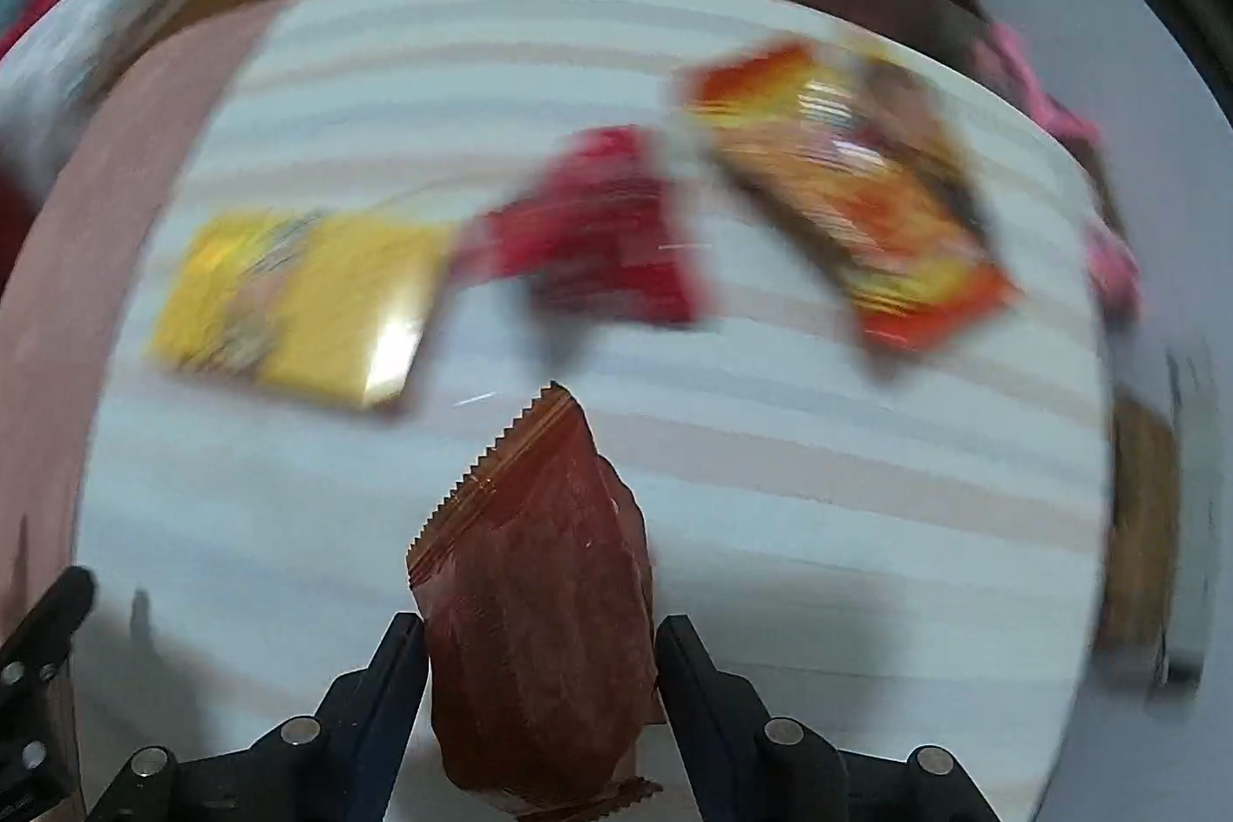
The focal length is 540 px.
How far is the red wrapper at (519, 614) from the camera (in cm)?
10.2
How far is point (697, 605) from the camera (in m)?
0.13
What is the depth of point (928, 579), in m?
0.12
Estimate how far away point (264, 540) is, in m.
0.14
